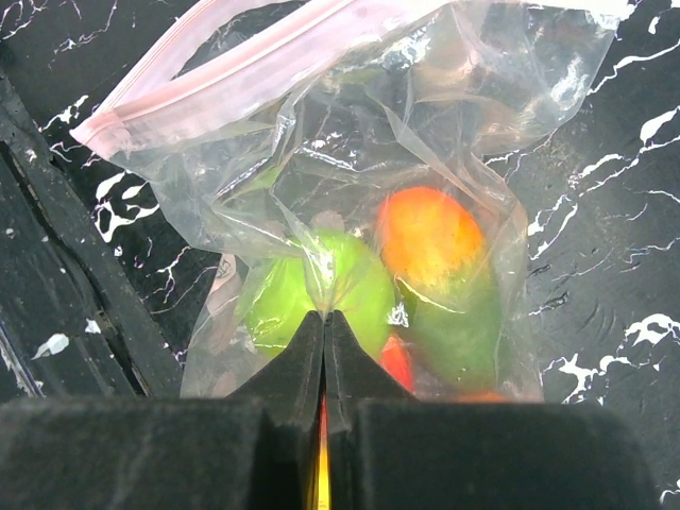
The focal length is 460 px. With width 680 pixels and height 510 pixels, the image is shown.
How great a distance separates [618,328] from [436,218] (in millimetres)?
139

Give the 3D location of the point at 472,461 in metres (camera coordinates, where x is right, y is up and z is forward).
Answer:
(0.009, -0.014, 0.032)

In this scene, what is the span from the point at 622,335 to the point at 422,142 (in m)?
0.169

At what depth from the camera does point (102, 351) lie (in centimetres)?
31.8

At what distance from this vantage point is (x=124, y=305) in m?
0.318

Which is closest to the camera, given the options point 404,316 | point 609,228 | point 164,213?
point 404,316

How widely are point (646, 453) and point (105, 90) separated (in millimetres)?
429

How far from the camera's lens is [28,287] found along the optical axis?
12.85 inches

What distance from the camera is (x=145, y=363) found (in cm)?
31.5

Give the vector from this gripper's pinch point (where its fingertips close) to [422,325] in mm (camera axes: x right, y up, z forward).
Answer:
(48, -16, 93)

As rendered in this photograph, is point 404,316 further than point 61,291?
No

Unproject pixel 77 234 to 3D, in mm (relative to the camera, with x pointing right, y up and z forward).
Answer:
(-189, 15, 326)

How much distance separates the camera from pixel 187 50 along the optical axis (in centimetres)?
32.1

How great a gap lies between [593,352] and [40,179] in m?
0.395

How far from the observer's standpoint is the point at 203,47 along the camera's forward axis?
0.322 m

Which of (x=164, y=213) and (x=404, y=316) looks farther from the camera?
(x=164, y=213)

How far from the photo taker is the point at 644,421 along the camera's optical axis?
27.7cm

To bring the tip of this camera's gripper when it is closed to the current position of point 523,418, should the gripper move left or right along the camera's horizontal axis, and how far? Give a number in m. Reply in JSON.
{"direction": "right", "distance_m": 0.019}

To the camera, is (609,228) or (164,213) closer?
(609,228)

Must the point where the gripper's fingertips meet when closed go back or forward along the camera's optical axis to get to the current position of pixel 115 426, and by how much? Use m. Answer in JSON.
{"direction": "back", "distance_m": 0.116}

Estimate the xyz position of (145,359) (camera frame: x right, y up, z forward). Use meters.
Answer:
(-0.135, -0.073, 0.315)

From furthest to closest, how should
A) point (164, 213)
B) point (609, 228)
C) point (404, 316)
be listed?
1. point (164, 213)
2. point (609, 228)
3. point (404, 316)

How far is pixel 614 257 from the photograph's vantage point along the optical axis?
28.5 centimetres

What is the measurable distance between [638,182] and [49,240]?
0.399 m

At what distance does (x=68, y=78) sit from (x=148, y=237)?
5.36 inches

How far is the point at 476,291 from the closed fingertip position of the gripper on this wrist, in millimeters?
124

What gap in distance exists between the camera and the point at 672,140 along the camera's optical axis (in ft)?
0.941
